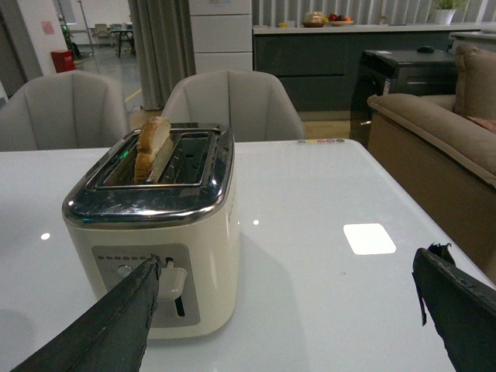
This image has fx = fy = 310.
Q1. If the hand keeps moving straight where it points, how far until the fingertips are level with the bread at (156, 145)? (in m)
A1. About 0.253 meters, forward only.

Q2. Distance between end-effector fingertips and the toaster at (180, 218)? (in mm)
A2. Something like 167 millimeters.

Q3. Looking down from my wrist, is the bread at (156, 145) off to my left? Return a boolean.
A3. true

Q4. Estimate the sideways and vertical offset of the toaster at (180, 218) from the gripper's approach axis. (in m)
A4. You'd move 0.065 meters to the left and 0.078 meters down.

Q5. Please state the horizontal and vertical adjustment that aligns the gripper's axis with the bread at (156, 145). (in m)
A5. Aligning the claw with the bread at (156, 145) in gripper coordinates takes 0.114 meters to the left and 0.062 meters down.

